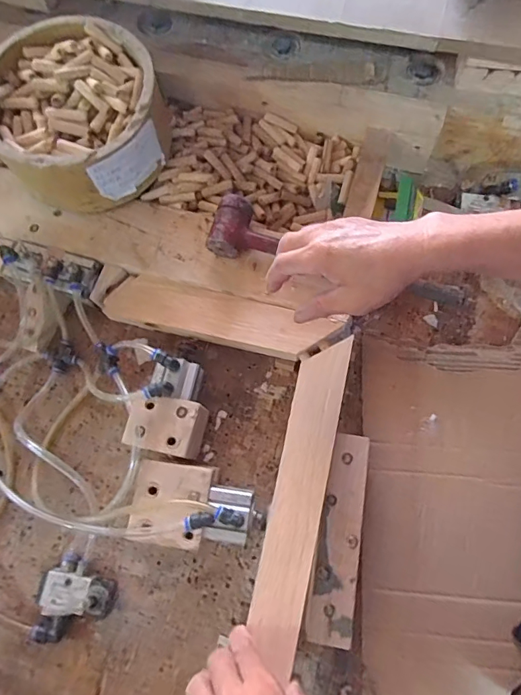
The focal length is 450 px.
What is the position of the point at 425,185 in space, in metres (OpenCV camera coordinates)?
(0.249, -0.245, 0.670)

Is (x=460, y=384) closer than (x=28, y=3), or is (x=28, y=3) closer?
(x=460, y=384)

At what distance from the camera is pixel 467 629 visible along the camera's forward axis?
50.5 cm

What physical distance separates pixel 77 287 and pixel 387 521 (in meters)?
0.473

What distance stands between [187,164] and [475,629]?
2.156 feet

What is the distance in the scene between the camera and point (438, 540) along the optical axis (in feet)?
1.754

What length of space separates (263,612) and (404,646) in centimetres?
17.5

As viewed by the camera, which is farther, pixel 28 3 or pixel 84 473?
pixel 28 3

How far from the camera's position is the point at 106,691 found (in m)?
0.515

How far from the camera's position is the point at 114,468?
0.577m

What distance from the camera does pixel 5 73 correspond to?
55.2 centimetres

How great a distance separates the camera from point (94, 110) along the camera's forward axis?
1.769 feet

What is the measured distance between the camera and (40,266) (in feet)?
1.886

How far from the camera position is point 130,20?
64.4 cm

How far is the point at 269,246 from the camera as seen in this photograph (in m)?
0.561

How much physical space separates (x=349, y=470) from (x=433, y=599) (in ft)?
0.543

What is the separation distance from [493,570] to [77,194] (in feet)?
2.164

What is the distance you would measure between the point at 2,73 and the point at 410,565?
2.527 ft

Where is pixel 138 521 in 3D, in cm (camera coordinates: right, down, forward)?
(-12.9, 18.3, 49.2)

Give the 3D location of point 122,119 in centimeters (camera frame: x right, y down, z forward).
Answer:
(-16.9, -27.9, 53.8)
